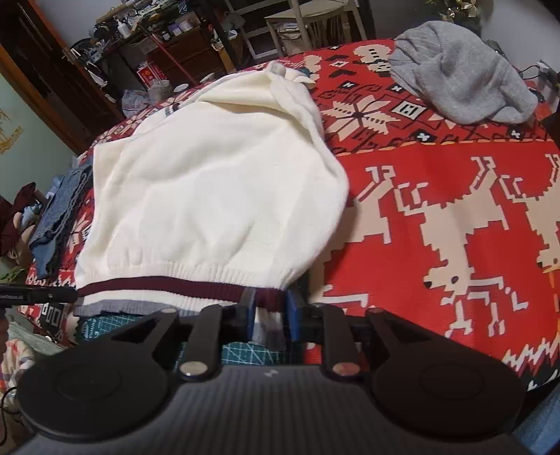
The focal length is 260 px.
From this vantage point, how far off is point (273, 99), in centimeters?
22.2 centimeters
Tell me the distance from the viewpoint to point (102, 327). Report lengths in centimeters.
23.8 centimeters
distance from camera to point (249, 99), in centimeters?
23.4 centimeters
Does the camera see point (454, 282) from a shorter distance than point (439, 152)? True or false?
true
Tell me the distance from the viewpoint to point (178, 27). Report lengths in centimeters.
137.7 centimeters
Between point (178, 27) and point (273, 99), what's the distance, in centimeters?
190.5 centimeters
How far would I have to move to get from point (439, 152) to point (454, 282) in a straight line, in centimeters?
13.1 centimeters
